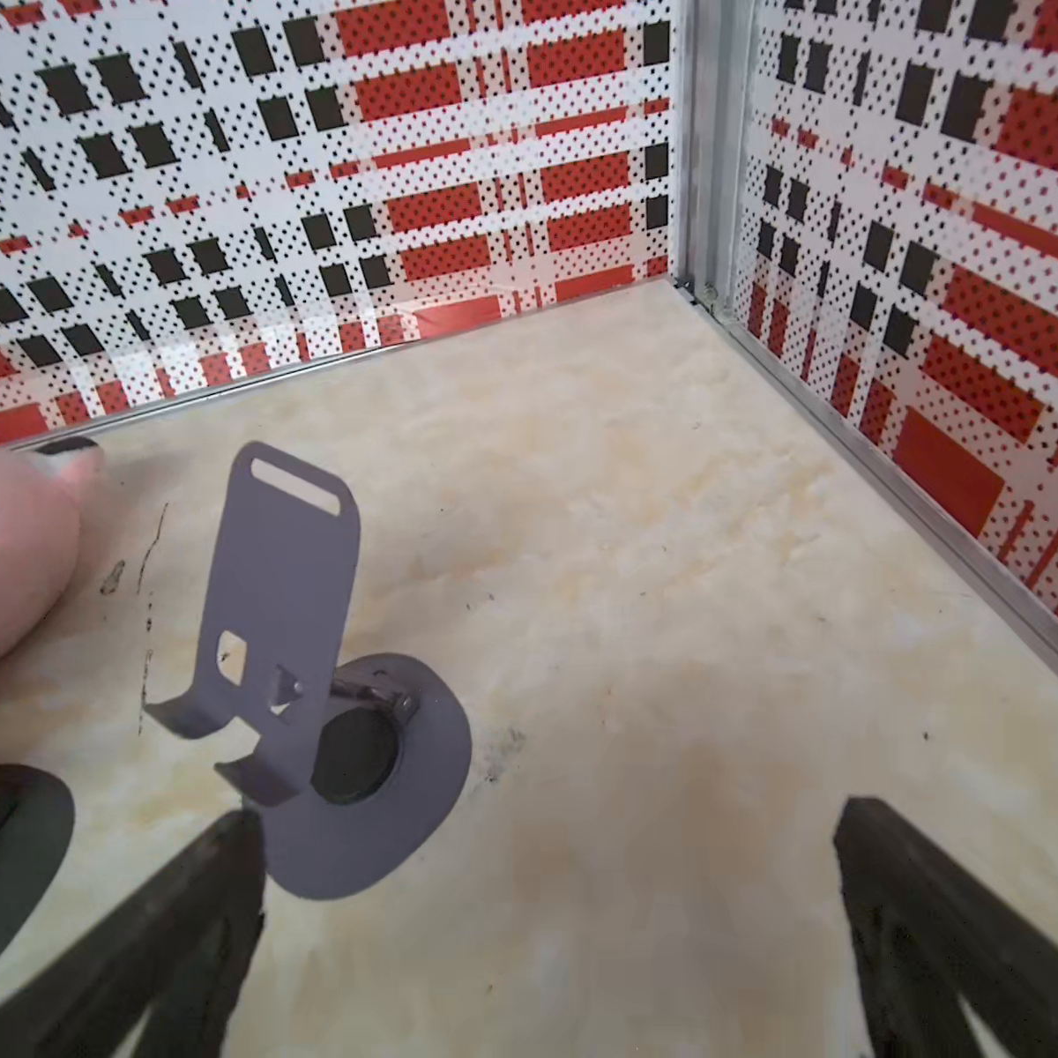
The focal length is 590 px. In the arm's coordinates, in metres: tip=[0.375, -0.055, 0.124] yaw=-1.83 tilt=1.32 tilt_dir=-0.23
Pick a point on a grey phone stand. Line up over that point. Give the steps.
Grey phone stand: at (355, 769)
Where the gripper would land: (596, 1015)
Gap right in the picture ≈ -0.082 m
Gap up in the picture ≈ 0.069 m
Picture right, in the arm's axes = (cos(yaw), sin(yaw)) = (cos(-1.83), sin(-1.83)) = (-0.256, -0.967)
Picture up, in the arm's axes = (-sin(yaw), cos(yaw)) = (0.967, -0.256)
Move = gap right × picture right + gap up × picture up = -0.082 × (-0.256, -0.967) + 0.069 × (0.967, -0.256) = (0.088, 0.062) m
Target = tip + move = (0.375, -0.055) + (0.088, 0.062) = (0.463, 0.007) m
Length of the move = √(0.088² + 0.062²) = 0.108 m
Lined up to begin with (within 0.02 m)? 0.108 ≥ 0.02, so no
